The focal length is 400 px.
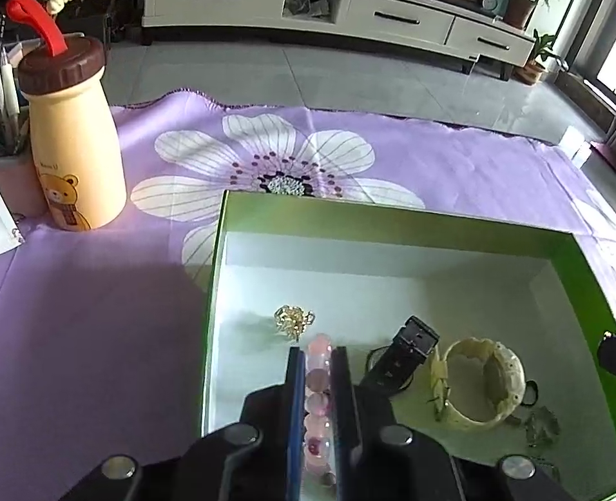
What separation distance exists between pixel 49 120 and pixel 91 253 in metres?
0.105

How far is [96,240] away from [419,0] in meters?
1.844

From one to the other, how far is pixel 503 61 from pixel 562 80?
84.7 centimetres

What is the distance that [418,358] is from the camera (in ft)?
0.624

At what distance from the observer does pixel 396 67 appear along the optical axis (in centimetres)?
174.1

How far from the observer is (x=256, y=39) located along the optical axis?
1655 mm

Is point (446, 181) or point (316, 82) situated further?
point (316, 82)

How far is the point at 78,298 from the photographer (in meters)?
0.241

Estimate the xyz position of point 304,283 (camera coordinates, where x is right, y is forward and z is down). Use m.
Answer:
(-0.003, 0.285, 0.024)

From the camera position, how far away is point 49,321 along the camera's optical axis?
0.225 metres

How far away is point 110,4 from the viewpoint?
125.0 centimetres

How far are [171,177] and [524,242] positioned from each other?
304mm

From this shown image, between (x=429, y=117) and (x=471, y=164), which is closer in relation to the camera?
(x=471, y=164)

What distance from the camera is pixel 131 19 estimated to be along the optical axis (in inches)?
55.95

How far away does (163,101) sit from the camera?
388mm

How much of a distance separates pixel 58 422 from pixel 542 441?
1.066 feet

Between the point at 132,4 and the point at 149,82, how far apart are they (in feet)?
1.648

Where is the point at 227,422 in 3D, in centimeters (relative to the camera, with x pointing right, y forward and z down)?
(-4.7, 20.9, 9.8)

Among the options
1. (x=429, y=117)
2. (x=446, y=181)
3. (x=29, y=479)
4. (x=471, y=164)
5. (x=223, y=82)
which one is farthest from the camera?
(x=429, y=117)

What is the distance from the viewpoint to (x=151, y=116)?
378 millimetres

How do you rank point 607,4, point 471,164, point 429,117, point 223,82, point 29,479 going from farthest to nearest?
point 607,4 > point 429,117 > point 223,82 > point 471,164 > point 29,479

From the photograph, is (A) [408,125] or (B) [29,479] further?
(A) [408,125]

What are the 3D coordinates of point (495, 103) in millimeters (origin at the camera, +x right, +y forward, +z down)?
(958, 1769, -757)
